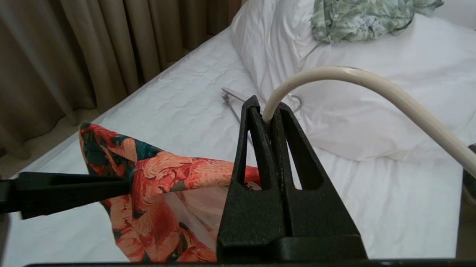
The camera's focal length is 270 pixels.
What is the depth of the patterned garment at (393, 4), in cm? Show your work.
Real size ≈ 42.6 cm
Edge pixels: (314, 4), (443, 4)
Size in pixels = 443 − 314 = 129 px
Distance from the camera = focal length × real size ÷ size in pixels = 270 × 42.6 ÷ 129 = 89.2 cm
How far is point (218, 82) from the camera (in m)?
1.143
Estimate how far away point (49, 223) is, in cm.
71.0
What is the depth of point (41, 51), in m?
1.319
